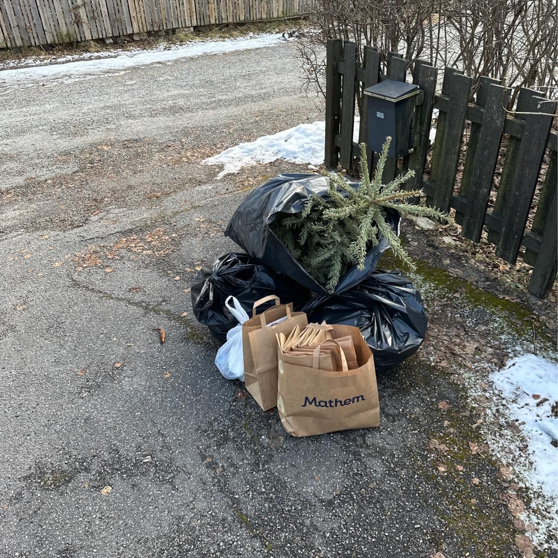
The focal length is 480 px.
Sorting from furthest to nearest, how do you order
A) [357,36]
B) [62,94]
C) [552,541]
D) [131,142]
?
[62,94]
[131,142]
[357,36]
[552,541]

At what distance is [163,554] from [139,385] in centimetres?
101

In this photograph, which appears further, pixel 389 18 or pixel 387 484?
pixel 389 18

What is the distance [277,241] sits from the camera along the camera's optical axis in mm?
2588

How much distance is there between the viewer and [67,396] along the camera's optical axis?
2738mm

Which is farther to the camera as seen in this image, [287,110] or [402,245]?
[287,110]

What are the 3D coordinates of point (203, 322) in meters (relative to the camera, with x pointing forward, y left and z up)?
(2.87, 0.45, -0.26)

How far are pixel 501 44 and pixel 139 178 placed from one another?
12.7 feet

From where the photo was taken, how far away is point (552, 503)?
2.10m

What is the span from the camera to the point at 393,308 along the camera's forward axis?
265 cm

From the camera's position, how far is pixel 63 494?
7.34 ft

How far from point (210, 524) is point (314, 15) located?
17.3 ft

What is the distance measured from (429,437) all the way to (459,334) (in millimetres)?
829

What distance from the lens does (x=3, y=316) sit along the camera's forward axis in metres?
3.37

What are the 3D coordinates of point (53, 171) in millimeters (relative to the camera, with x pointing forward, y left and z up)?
(5414, 2559, 1220)

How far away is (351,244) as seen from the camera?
261 centimetres

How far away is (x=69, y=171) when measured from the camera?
5.41 meters

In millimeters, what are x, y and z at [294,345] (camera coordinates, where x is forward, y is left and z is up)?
(2279, -74, -316)

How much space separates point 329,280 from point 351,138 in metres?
2.46

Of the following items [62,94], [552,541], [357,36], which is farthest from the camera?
[62,94]

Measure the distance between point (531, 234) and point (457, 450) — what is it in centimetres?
165

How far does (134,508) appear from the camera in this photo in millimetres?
2168

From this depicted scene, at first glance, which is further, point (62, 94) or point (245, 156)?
point (62, 94)
